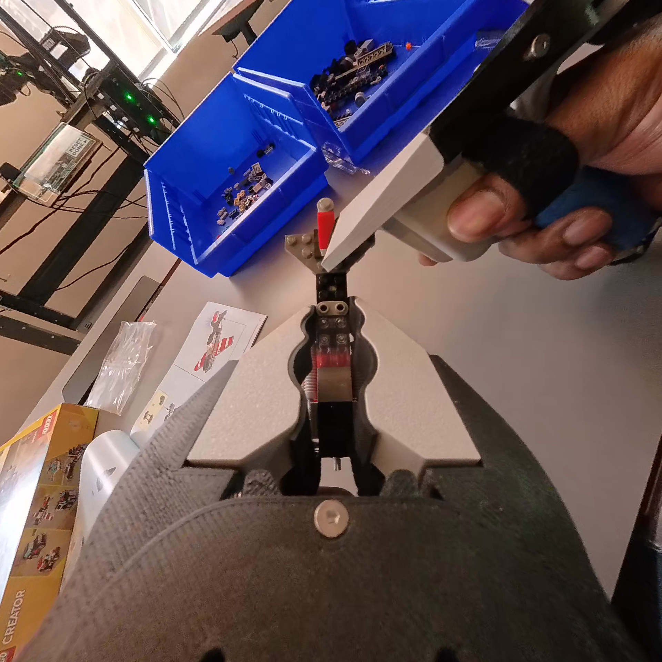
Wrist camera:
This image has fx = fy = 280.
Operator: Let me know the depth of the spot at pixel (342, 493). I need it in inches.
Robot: Seen from the camera, the spot at pixel (342, 493) lies at a depth of 7.7 inches.
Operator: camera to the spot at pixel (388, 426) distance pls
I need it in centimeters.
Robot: The distance between the lens and the spot at pixel (388, 426) is 7.1 centimeters.
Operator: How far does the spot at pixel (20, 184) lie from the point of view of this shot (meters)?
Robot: In camera coordinates, the spot at pixel (20, 184) has a depth of 1.030 meters.
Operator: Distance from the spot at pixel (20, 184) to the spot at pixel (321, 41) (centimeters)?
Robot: The spot at pixel (321, 41) and the spot at pixel (20, 184) sit about 127.4 centimeters from each other.
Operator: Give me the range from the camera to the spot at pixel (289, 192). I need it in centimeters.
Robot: The spot at pixel (289, 192) is at a depth of 33.2 centimeters.
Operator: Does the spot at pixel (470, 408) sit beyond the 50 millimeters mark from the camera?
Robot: yes
